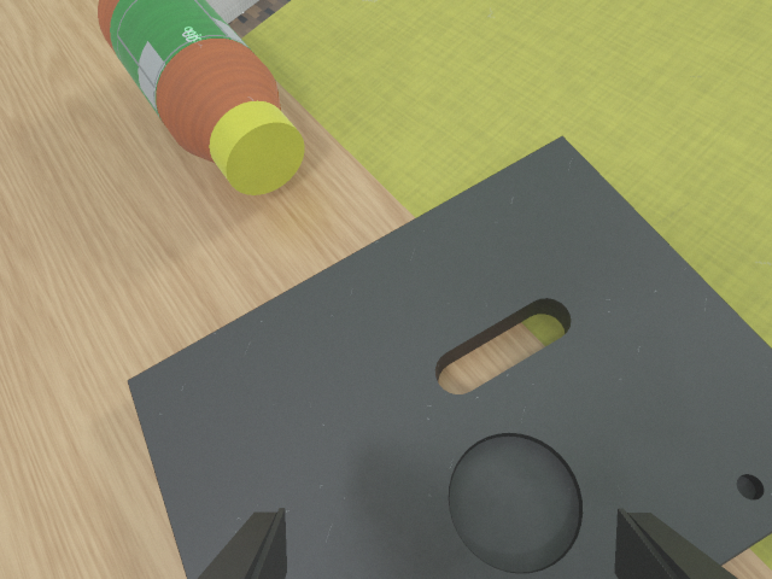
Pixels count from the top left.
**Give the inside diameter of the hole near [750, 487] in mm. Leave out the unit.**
6

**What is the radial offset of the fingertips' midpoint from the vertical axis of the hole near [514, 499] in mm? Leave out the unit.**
17

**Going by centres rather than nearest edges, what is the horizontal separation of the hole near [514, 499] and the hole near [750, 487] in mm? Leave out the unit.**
56

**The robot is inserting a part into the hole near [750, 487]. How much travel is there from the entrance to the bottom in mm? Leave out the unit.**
4

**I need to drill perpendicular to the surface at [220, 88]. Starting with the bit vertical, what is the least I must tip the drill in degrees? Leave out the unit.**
23

